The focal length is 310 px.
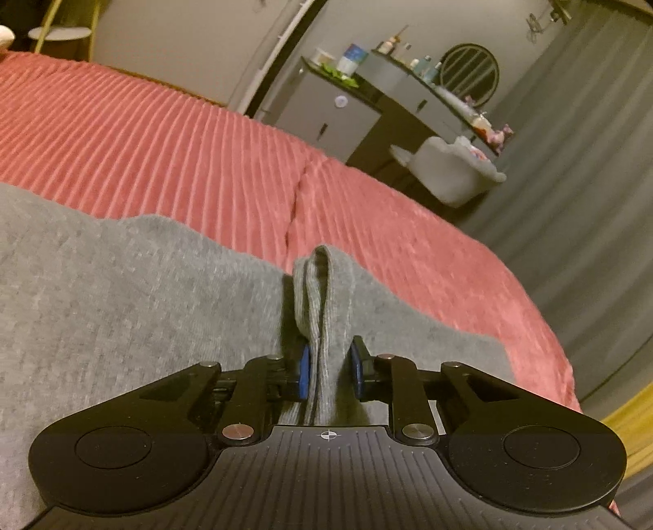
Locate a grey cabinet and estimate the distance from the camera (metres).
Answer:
(334, 119), 1.196 metres

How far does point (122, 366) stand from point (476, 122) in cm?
191.7

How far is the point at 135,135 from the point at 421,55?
1.602 metres

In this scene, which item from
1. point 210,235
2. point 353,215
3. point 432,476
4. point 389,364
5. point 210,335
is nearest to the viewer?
point 432,476

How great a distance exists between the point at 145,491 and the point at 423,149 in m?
1.420

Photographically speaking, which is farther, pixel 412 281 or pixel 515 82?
pixel 515 82

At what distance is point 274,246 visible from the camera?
0.247m

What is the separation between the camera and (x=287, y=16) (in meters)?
1.043

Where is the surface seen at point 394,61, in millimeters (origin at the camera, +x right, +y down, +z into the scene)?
(290, -942, 1110)

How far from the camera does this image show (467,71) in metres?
1.343

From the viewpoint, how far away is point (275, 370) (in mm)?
98

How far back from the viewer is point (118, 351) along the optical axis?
0.348 ft

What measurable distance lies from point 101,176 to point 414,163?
1.338 metres

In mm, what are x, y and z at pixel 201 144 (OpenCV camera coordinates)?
(-132, -133, 279)

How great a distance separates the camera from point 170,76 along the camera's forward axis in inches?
45.01

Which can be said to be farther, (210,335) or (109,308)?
(210,335)

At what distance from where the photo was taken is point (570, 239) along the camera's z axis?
1.043 metres

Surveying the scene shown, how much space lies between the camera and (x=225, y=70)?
47.55 inches

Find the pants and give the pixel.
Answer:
(122, 293)

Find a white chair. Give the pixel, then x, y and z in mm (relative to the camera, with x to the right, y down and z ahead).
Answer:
[452,171], at (549, -450, 1236)
